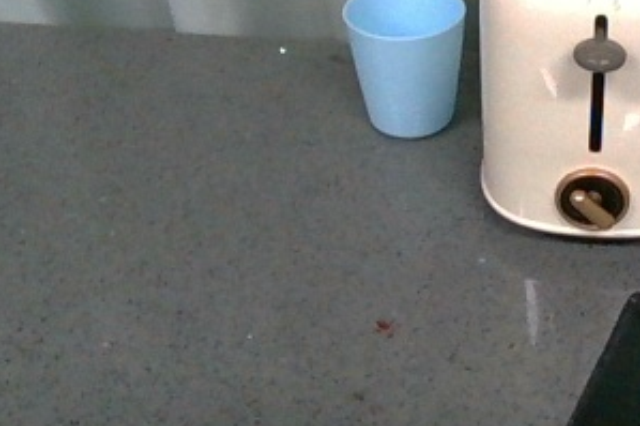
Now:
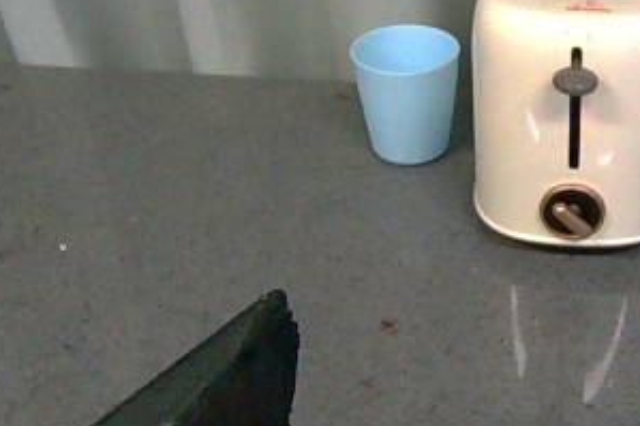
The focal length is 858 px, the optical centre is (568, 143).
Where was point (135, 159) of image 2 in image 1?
[108, 130]
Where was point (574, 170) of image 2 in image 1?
[596, 153]
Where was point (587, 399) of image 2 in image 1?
hidden
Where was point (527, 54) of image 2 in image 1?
[544, 22]
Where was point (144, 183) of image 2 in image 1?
[116, 157]
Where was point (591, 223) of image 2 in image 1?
[614, 212]
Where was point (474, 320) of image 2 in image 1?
[480, 320]
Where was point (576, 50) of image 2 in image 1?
[601, 18]
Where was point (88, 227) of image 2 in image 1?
[52, 209]
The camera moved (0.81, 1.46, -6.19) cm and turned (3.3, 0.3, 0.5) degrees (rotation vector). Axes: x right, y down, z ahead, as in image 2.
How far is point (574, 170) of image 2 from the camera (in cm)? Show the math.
Match in image 1: (596, 153)
Lens distortion: small
Corrected for the turn = (596, 153) rotated by (-3.3, -0.3, -0.5) degrees = (592, 202)
Parallax in y = 202 - 170 = 32 px
Pixels from centre = 202 - 143 = 59 px
Depth = (focal length * move down - pixels from centre * move ahead) / parallax = (858 * 1.46 - 59 * (-6.19)) / 32 = (1252.68 - (-365.21)) / 32 = 1617.89 / 32 = 50.6 cm
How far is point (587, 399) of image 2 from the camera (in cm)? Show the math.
Match in image 1: hidden, so can't triangulate
Depth by eye: about 45.3 cm
